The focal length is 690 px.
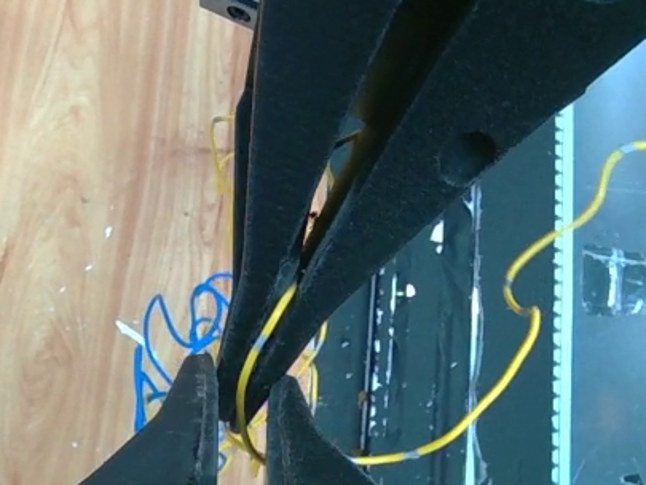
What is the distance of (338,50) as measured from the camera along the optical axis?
100mm

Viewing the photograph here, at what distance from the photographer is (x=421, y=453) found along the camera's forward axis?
0.427 m

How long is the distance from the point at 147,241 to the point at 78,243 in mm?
43

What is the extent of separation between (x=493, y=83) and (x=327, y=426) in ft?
1.171

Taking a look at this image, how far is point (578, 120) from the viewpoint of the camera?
1.664 ft

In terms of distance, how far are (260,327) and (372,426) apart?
316mm

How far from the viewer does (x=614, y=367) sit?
1.519 feet

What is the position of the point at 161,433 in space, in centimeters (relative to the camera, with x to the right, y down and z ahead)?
(-2.4, 2.8, 9.9)

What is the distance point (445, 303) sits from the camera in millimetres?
456

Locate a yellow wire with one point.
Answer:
[535, 326]

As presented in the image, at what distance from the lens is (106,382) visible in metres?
0.405

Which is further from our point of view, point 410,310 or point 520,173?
point 520,173

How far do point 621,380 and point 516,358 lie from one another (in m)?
0.072

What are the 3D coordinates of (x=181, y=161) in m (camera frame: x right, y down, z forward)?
(-0.094, -0.053, 0.451)

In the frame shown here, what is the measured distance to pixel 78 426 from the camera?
39.5 cm

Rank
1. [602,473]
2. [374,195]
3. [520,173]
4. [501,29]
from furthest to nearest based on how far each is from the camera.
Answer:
[520,173]
[602,473]
[374,195]
[501,29]

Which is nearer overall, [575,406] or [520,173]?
[575,406]

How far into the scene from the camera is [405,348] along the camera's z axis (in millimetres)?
445
